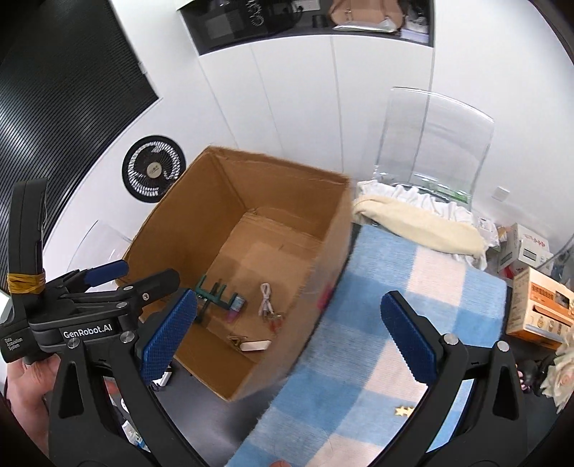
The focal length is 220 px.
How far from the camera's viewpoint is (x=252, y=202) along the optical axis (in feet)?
1.592

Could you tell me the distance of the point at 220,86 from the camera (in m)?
1.135

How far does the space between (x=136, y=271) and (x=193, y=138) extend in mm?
1200

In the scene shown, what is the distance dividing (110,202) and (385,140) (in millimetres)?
1348

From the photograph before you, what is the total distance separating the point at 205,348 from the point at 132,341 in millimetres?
265

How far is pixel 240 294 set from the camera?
1.406 feet

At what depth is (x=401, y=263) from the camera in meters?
0.394

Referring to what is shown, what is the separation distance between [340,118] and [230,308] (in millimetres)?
1007

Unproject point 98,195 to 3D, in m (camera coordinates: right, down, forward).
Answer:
(-0.970, -0.172, 0.828)

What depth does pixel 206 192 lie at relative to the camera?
404mm

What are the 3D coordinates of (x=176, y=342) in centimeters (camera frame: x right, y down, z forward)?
(-4.9, 5.1, 8.1)

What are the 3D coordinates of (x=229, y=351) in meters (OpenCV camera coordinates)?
(-0.099, 0.211, 0.331)

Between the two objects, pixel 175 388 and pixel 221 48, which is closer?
pixel 175 388

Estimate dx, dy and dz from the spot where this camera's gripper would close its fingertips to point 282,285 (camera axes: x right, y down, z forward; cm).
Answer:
(-0.9, 7.2, 29.2)

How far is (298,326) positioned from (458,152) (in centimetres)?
106.0

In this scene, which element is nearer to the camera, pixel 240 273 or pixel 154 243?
pixel 154 243

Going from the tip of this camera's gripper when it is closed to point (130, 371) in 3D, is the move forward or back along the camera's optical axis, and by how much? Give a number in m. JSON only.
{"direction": "back", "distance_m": 0.083}

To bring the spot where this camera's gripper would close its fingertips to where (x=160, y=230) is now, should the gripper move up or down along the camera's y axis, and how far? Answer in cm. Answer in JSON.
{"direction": "up", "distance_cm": 3.4}

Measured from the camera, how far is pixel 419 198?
2.507 feet

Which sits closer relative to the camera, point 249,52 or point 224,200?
point 224,200

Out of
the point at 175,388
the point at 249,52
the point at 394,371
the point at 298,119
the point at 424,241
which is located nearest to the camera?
the point at 394,371

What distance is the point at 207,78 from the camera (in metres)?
1.110

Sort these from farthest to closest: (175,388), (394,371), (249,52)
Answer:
1. (249,52)
2. (175,388)
3. (394,371)

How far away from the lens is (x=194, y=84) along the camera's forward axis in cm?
107.1

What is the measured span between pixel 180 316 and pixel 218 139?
1566 mm

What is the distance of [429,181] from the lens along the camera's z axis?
76.9 cm

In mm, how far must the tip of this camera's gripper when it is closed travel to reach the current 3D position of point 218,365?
202
